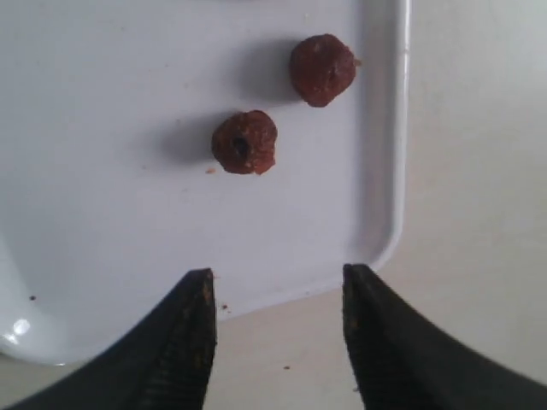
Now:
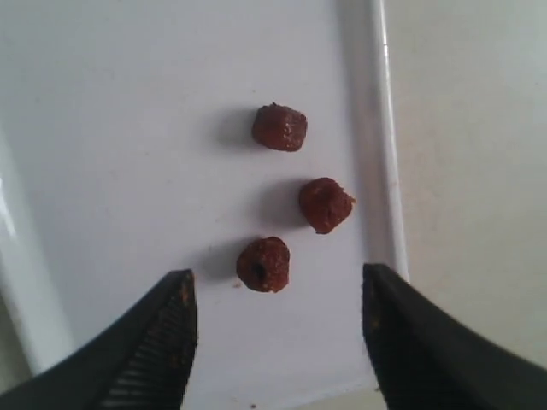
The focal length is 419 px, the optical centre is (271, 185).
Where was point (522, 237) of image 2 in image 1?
[528, 126]
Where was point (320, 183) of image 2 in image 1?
[321, 39]
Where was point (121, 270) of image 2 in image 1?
[62, 145]
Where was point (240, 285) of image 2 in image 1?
[215, 170]
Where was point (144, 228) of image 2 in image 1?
[89, 90]
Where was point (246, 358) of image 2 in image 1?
[220, 254]
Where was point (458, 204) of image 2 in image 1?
[468, 82]
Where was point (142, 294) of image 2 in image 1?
[92, 177]
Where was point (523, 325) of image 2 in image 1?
[512, 221]
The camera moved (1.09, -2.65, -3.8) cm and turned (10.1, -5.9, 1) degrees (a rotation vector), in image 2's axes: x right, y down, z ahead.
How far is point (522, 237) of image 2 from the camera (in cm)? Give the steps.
In image 1: (528, 126)
Lens distortion: small
Without the rotation = (528, 126) rotated by (-10.1, 5.9, -1) degrees = (588, 194)
Parallax in x = 588 - 522 = 66 px
Pixels from centre = 588 - 271 = 317 px
Depth = (focal length · move right - pixels from centre · move ahead) / parallax = (419 · 1.09 - 317 · (-3.8)) / 66 = (456.71 - (-1204.6)) / 66 = 1661.31 / 66 = 25.2 cm
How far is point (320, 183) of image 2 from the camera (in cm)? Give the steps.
In image 1: (321, 39)
Lens distortion: small
Without the rotation = (321, 39) rotated by (-10.1, 5.9, -1) degrees = (360, 115)
Parallax in y = 115 - 183 = -68 px
Pixels from centre = 115 - 185 = -70 px
Depth = (focal length · move down - pixels from centre · move ahead) / parallax = (419 · (-2.65) - (-70) · (-3.8)) / (-68) = (-1110.35 - 266) / (-68) = -1376.35 / (-68) = 20.2 cm
